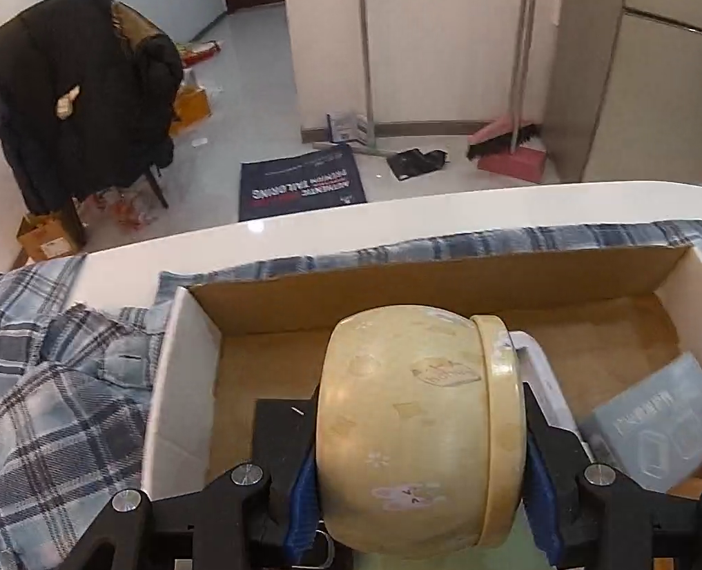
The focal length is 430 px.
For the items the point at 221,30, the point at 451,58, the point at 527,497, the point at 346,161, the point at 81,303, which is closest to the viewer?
the point at 527,497

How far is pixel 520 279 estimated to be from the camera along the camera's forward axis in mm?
172

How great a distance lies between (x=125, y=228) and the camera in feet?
4.816

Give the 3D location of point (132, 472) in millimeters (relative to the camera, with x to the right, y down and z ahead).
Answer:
(-104, 84, 163)

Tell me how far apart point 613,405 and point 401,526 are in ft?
0.353

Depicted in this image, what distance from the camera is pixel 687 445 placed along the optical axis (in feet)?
0.396

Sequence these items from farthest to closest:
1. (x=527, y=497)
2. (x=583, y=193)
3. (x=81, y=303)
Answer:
(x=583, y=193)
(x=81, y=303)
(x=527, y=497)

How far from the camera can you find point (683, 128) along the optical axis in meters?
0.917

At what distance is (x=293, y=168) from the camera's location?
5.010ft

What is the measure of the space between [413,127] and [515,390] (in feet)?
5.272

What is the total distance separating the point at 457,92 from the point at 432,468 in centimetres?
157.2

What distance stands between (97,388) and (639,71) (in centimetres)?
124.3

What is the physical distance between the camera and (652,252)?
159 mm

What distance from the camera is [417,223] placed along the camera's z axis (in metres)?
0.247

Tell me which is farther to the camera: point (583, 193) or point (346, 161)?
point (346, 161)

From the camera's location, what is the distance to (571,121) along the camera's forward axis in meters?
1.178

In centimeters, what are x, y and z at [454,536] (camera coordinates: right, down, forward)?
(2.2, 5.8, 8.3)

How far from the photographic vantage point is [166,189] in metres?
1.585

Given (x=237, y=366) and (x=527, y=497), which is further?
(x=237, y=366)

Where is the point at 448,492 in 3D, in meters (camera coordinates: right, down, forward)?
(0.019, 0.044, 0.080)

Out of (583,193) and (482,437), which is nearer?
(482,437)

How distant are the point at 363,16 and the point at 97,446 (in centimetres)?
141.0

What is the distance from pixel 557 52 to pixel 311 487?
5.187 feet
